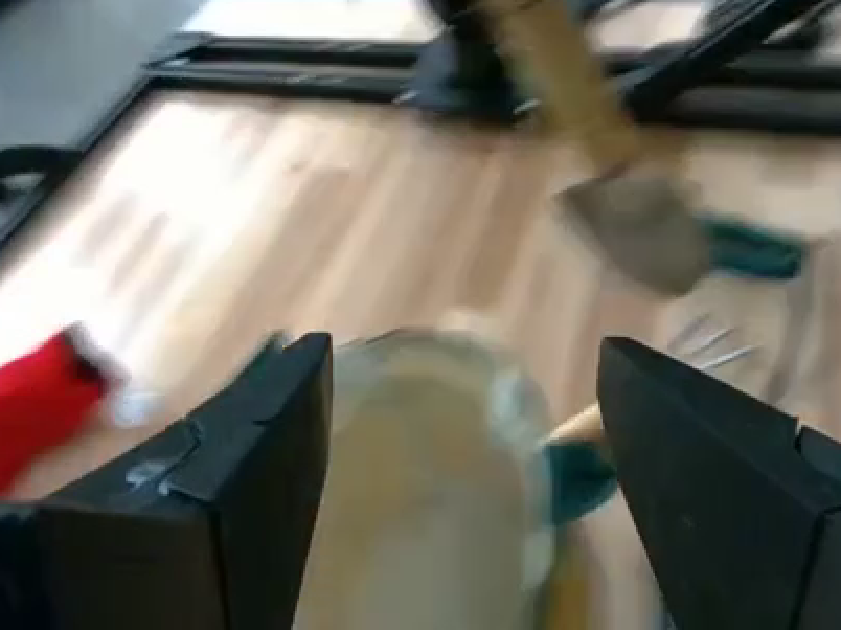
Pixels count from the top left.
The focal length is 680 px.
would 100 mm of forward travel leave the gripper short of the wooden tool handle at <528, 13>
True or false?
false
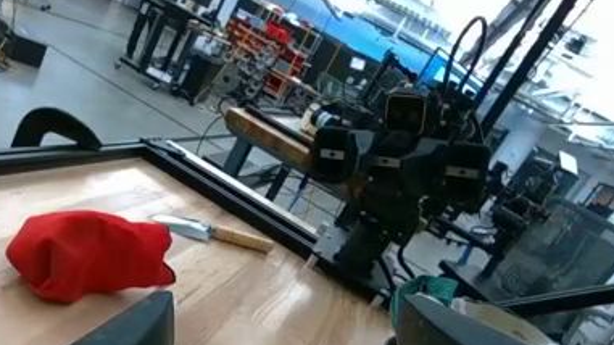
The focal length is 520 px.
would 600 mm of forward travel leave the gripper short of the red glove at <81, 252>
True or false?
false
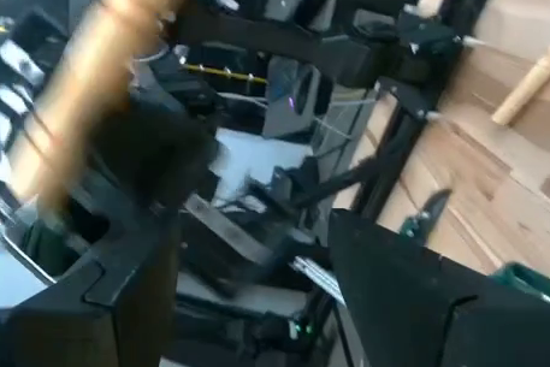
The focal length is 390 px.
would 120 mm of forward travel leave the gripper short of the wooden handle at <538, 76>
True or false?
true
